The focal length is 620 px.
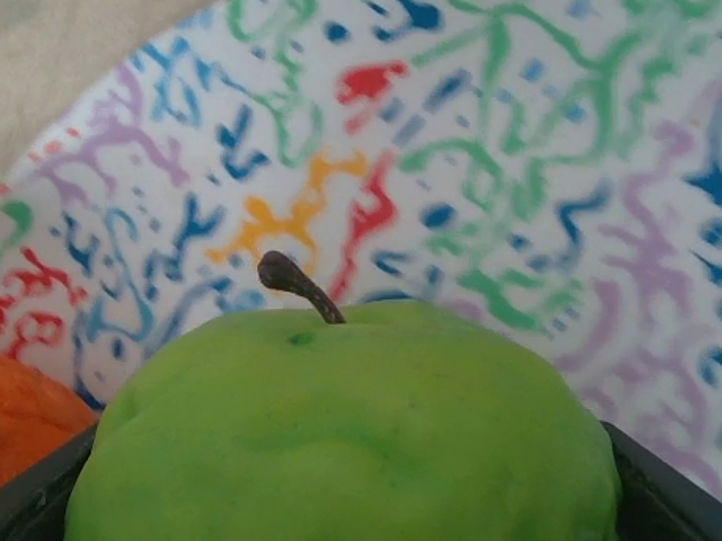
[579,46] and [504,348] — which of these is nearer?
[504,348]

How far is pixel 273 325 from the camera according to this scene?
0.268ft

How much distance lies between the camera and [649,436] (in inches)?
4.19

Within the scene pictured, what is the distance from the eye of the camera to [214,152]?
0.127 m

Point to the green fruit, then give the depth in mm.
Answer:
(344,468), 63 mm

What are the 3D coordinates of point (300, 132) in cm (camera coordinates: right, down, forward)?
(-1.2, -2.8, 12.2)

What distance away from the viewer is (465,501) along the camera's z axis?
0.208 ft

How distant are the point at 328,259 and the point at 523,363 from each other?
53mm

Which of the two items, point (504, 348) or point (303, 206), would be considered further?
point (303, 206)

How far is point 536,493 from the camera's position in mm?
67

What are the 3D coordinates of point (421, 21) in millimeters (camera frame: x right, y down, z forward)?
(11, -47, 114)

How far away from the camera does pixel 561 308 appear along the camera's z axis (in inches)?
4.34

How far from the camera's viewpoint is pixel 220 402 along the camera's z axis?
0.227ft

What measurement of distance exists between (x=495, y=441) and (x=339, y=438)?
0.017 m

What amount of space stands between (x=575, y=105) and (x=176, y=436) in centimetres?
8.5

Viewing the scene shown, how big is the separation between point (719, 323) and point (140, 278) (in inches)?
4.39

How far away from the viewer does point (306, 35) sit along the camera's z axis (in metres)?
0.119
